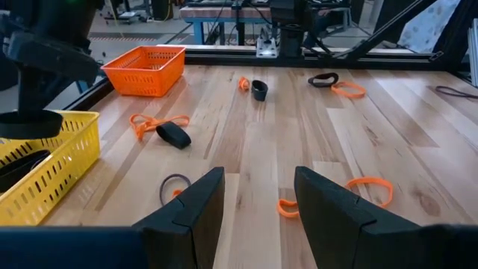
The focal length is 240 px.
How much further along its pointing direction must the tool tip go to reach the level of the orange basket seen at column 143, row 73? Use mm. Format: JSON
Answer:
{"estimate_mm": 339}
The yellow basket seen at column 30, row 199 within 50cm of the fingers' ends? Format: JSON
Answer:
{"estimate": true}
